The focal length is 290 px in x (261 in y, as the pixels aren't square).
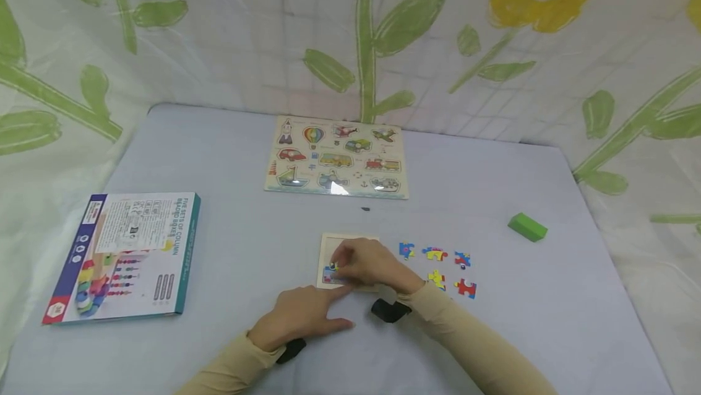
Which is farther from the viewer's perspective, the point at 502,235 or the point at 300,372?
the point at 502,235

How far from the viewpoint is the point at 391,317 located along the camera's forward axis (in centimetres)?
43.5

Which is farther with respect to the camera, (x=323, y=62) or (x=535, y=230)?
(x=535, y=230)

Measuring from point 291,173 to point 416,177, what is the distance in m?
0.269

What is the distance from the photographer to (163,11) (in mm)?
450

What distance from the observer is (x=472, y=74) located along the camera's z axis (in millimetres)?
556

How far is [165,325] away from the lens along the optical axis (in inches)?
16.42

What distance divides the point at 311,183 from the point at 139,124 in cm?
39.2

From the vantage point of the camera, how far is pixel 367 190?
60.7 centimetres

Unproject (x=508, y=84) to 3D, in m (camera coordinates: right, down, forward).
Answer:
(0.311, -0.247, 0.576)

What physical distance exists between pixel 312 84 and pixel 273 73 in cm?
7.8

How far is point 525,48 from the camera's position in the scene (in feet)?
1.648

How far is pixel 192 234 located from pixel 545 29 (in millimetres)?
694

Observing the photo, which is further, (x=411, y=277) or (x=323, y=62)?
(x=323, y=62)

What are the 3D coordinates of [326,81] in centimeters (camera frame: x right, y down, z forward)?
(-4.7, -25.6, 57.5)

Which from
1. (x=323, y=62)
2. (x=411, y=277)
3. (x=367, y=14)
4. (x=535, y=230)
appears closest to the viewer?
(x=411, y=277)

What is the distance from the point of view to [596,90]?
1.944 ft

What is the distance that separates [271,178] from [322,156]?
0.123 m

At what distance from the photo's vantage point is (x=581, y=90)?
0.587 metres

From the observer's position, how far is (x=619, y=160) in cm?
60.4

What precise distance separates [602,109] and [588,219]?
26.0 cm

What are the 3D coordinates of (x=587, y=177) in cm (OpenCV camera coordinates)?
(54.1, -5.0, 67.8)

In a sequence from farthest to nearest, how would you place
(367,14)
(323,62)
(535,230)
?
(535,230), (323,62), (367,14)
